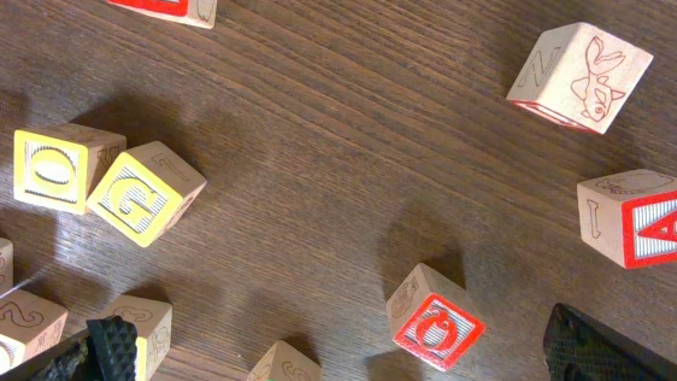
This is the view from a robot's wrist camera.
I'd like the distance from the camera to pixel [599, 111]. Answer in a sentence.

The camera depth at pixel [599, 111] is 14.6 centimetres.

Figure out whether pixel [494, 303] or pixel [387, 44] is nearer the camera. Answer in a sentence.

In the depth comparison of pixel [387, 44] and pixel [494, 303], the closer one is pixel [387, 44].

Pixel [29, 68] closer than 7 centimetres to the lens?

No

